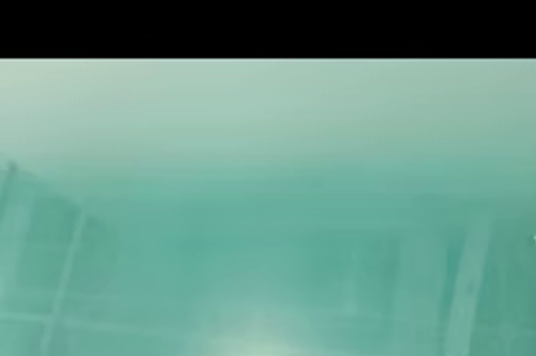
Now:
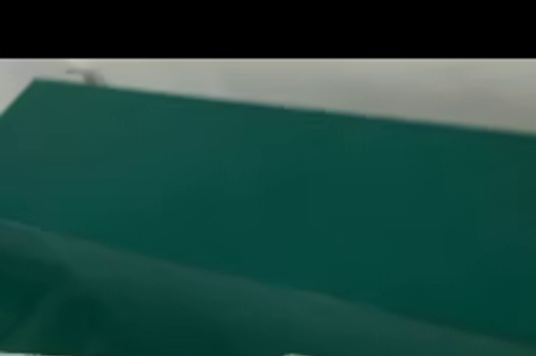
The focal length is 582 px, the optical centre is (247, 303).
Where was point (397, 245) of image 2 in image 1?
out of view
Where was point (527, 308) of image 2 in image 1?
out of view
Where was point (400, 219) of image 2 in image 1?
out of view
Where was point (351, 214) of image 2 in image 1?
out of view
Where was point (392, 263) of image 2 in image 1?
out of view
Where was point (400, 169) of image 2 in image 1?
out of view
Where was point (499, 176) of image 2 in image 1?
out of view
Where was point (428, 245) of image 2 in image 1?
out of view
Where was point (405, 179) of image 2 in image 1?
out of view
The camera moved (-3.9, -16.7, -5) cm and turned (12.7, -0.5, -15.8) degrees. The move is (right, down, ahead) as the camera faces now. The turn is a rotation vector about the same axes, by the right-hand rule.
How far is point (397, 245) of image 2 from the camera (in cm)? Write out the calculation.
In image 1: out of view, so can't triangulate
Depth: about 64.8 cm
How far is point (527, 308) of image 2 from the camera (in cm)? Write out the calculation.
In image 1: out of view, so can't triangulate
Depth: about 57.5 cm
